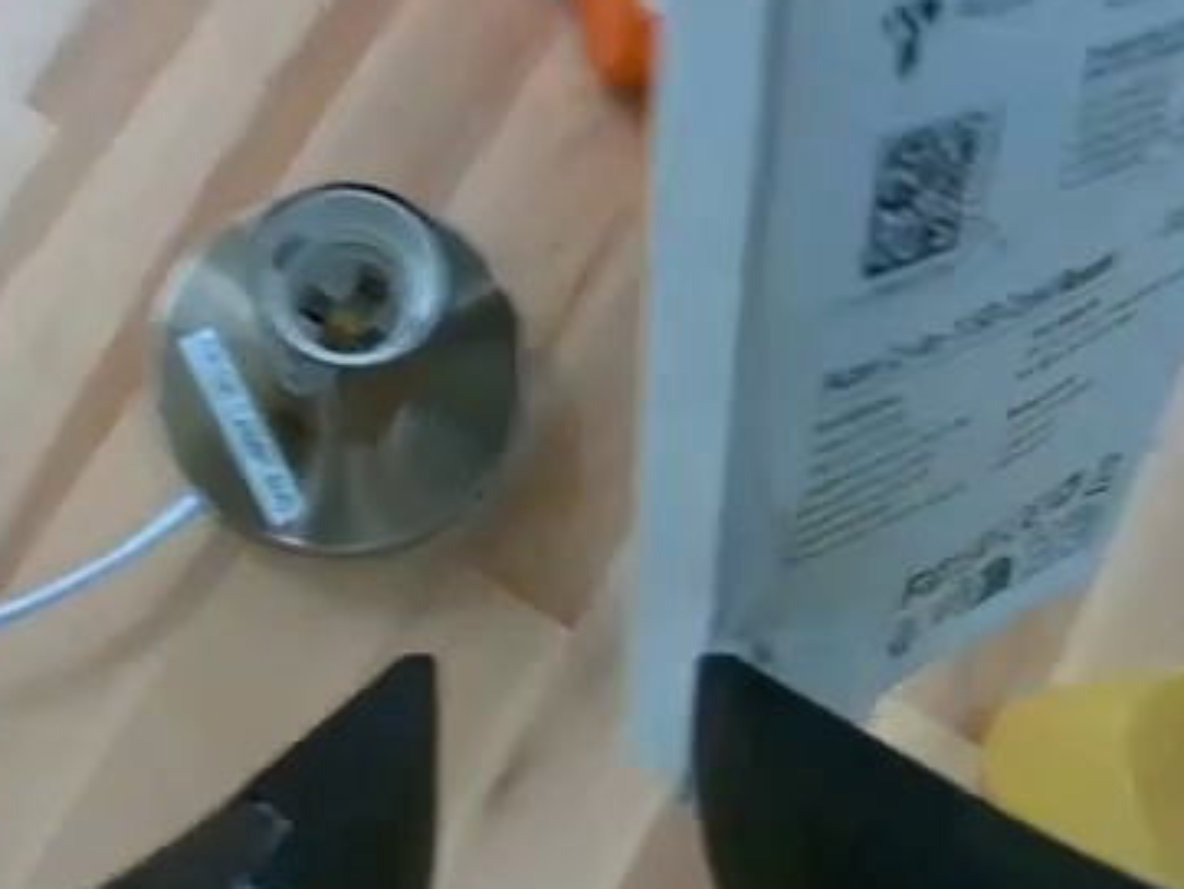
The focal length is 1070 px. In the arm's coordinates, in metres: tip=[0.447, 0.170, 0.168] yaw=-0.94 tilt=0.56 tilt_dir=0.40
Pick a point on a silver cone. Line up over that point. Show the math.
Silver cone: at (339, 369)
Where the gripper would land: (435, 729)
Gap right in the picture: about -0.027 m
Gap up in the picture: about 0.072 m
Picture right, in the arm's axes = (cos(yaw), sin(yaw)) = (cos(-0.94), sin(-0.94)) = (0.590, -0.808)
Picture up, in the arm's axes = (-sin(yaw), cos(yaw)) = (0.808, 0.590)
Move = gap right * picture right + gap up * picture up = -0.027 * (0.590, -0.808) + 0.072 * (0.808, 0.590) = (0.042, 0.064) m
Goal = tip + move = (0.447, 0.170) + (0.042, 0.064) = (0.489, 0.234) m
Length of the move = sqrt(0.042^2 + 0.064^2) = 0.077 m
Lined up already (within 0.02 m)? 0.077 >= 0.02, so no
